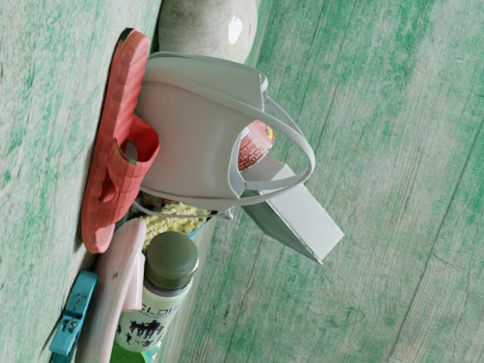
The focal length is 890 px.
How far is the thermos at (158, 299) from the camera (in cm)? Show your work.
Edges: (180, 232), (135, 352)
Real span parallel to the image plane ≈ 16.9 cm
Span in the image = √((180 - 135)² + (352 - 232)²) = 128 px
Depth = focal length · real span / span in the image = 890 · 16.9 / 128 = 117.5 cm
